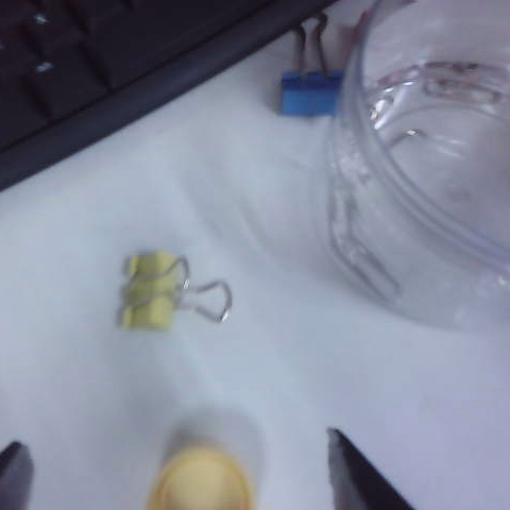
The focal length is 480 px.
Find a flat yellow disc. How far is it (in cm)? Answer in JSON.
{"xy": [201, 485], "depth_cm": 15.1}
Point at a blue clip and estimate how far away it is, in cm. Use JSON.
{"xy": [308, 91], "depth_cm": 18.7}
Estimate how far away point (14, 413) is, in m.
0.164
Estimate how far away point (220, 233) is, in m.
0.180
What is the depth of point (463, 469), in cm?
15.3
